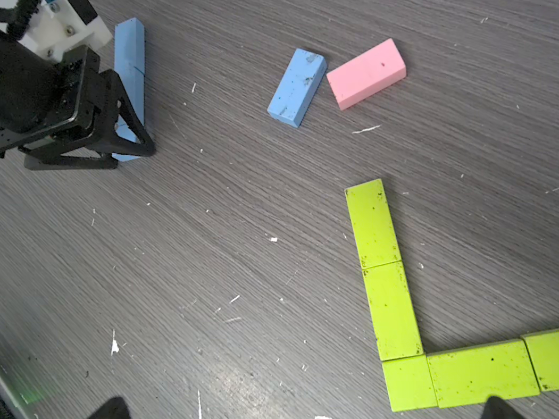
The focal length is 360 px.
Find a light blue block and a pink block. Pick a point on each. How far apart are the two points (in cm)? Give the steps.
Light blue block: pixel (306, 70), depth ≈ 31.5 cm
Pink block: pixel (366, 75), depth ≈ 29.6 cm
Offset across the image ≈ 5.2 cm
Depth offset = 31.5 − 29.6 = 1.9 cm
Straight-line distance = √(offset across the image² + depth offset²) = √(5.2² + 1.9²) = 5.5 cm
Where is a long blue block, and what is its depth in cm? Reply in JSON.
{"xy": [128, 37], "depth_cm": 39.4}
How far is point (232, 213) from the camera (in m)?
0.326
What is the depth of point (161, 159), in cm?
36.6
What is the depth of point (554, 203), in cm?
24.6
